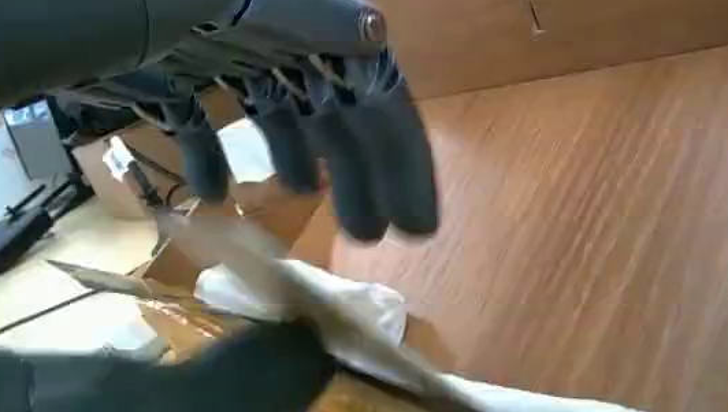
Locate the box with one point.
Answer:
[590, 215]

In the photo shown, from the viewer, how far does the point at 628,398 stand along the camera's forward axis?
0.13 metres

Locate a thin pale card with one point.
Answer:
[289,285]

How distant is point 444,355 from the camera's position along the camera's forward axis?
0.17 metres

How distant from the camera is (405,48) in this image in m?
0.26

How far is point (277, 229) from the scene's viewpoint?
0.25 meters

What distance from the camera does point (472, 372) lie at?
15.9 cm

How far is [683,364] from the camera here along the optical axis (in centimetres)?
12.7
